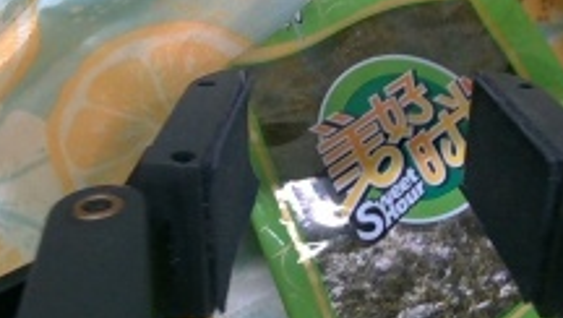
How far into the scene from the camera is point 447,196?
0.148 meters

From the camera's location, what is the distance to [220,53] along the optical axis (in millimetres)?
116

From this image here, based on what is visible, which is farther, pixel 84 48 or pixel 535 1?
pixel 535 1

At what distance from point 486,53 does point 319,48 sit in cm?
5.1

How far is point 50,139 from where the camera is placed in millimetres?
108

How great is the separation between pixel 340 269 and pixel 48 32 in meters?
0.083

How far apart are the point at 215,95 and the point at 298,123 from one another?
60 millimetres

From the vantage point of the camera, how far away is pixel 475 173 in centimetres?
10.1

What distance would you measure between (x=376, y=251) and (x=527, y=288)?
5.9cm

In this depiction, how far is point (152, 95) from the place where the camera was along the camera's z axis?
11.3 cm

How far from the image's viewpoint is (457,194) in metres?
0.149

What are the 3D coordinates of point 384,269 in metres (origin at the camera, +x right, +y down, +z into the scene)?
(0.026, 0.027, 0.140)

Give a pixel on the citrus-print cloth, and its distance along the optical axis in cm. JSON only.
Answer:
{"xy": [95, 63], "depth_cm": 10.7}

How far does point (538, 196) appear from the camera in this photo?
0.079 metres

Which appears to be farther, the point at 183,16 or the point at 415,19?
the point at 415,19

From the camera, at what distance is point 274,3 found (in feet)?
0.386

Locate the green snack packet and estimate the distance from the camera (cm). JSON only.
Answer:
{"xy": [397, 204], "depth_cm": 14.7}

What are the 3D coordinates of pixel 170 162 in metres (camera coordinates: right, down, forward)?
(-0.015, 0.000, 0.078)

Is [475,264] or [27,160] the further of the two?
[475,264]
